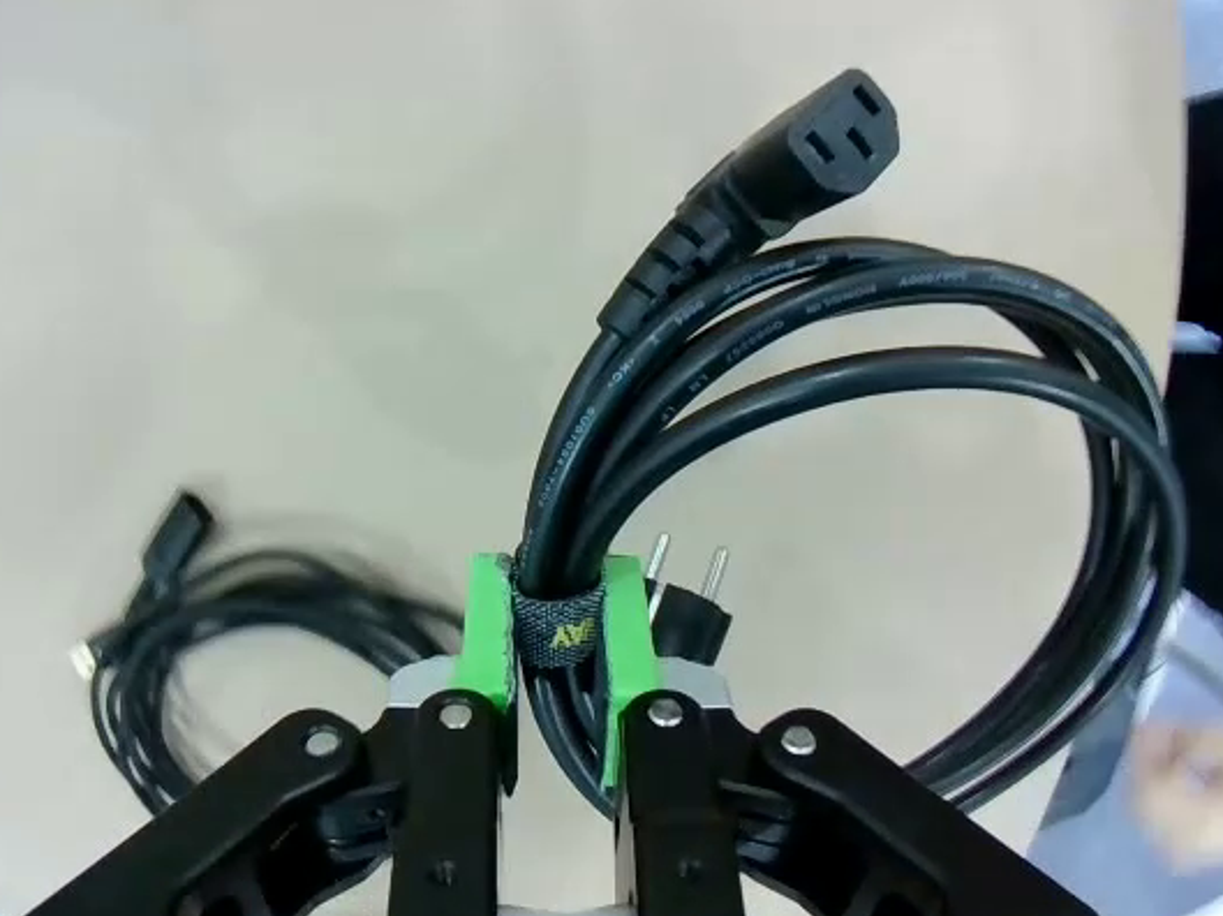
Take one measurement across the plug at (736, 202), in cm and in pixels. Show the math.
Physical span ≈ 1.4 cm
Edges: (713, 167), (763, 242)
Span in pixels = sqrt((763 - 713)^2 + (242 - 167)^2) = 90 px
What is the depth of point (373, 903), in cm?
34.0
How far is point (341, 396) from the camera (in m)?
0.280
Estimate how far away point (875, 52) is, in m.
0.262
